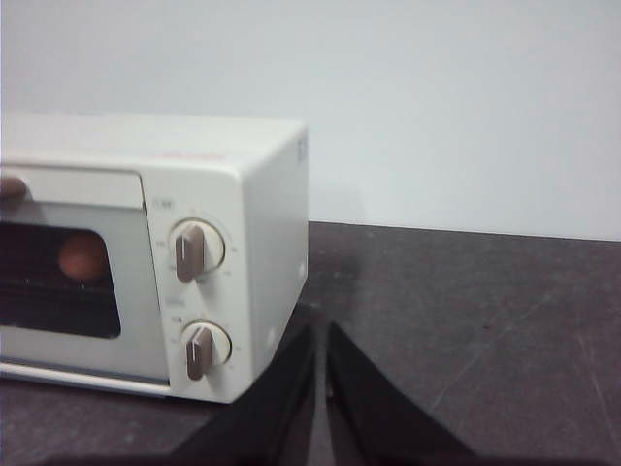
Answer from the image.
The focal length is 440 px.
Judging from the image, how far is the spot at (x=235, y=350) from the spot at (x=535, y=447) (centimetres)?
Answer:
23.1
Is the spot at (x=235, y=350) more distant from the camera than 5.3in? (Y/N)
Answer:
Y.
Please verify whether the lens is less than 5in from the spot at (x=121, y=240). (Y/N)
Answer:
N.
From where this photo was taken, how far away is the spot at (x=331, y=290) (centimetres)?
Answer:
53.1
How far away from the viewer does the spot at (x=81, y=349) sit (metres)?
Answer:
0.330
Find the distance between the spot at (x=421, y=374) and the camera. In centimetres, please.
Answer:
39.5
